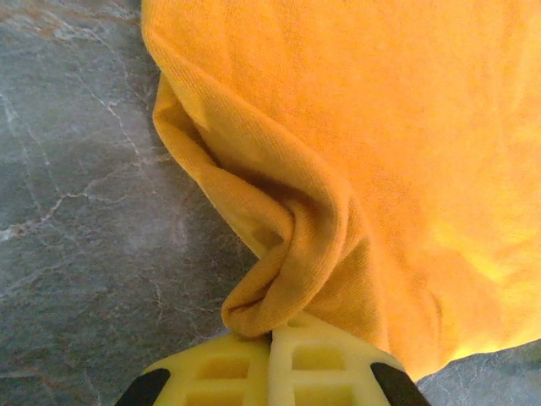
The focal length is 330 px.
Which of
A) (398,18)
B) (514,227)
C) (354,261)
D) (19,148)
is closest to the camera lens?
(19,148)

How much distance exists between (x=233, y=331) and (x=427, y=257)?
0.086m

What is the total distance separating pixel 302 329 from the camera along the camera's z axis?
77 mm

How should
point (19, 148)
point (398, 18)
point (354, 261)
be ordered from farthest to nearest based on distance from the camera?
point (398, 18) > point (354, 261) > point (19, 148)

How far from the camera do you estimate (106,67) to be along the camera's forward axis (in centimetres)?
8.3

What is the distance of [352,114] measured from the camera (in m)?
0.114

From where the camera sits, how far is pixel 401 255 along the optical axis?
0.405 ft

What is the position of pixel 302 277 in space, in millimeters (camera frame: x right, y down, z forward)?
(9, 18, 83)

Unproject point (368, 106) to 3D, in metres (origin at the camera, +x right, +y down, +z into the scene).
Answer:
(0.036, -0.034, 0.117)

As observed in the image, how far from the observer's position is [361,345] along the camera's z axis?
2.78 inches

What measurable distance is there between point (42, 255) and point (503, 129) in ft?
0.578

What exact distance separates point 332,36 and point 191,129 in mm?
58

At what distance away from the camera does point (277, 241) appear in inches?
3.48

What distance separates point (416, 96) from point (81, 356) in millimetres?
137

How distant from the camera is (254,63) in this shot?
9.9cm

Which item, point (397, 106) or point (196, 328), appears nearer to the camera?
point (196, 328)

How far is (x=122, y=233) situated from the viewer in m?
0.087

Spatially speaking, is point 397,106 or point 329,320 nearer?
point 329,320

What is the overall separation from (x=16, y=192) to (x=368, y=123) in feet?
0.346

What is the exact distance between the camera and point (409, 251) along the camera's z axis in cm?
12.5

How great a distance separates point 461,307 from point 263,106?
0.115 metres

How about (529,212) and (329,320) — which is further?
(529,212)

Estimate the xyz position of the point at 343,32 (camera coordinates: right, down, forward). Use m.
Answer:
(0.026, -0.058, 0.111)
